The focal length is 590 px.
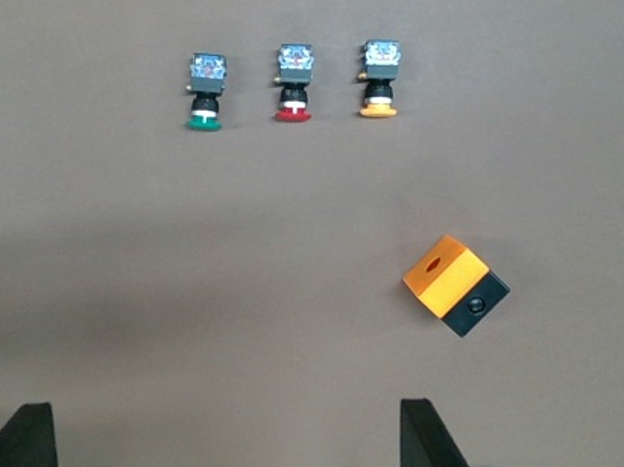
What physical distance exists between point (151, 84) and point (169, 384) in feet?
1.146

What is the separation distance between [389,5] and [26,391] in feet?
1.998

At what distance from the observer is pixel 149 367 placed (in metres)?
0.688

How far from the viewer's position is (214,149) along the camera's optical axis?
25.33 inches

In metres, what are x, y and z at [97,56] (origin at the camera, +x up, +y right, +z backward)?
(0.193, -0.234, -0.614)

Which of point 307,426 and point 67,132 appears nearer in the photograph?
point 67,132

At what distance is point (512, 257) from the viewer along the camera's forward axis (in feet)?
2.266

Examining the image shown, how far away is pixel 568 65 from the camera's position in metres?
0.652

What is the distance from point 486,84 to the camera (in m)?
0.650

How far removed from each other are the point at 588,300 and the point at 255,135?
0.428 metres

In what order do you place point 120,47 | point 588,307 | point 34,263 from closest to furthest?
point 120,47, point 34,263, point 588,307

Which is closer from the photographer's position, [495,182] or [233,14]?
[233,14]

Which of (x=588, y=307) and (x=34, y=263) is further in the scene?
(x=588, y=307)

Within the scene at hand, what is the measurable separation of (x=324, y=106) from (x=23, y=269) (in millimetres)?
390

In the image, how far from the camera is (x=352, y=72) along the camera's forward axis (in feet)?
2.089

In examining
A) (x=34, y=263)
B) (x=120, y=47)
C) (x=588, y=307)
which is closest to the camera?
(x=120, y=47)

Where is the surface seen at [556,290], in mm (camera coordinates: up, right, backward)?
(-64, 280, -703)

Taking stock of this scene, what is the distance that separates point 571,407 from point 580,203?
0.245m

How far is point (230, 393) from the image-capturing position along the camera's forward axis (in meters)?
0.701

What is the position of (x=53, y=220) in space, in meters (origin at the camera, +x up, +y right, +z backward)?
(0.014, -0.293, -0.646)

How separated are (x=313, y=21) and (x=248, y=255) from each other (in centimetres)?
26.8

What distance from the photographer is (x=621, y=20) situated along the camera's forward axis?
64.6 cm

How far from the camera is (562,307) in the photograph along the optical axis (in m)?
0.707
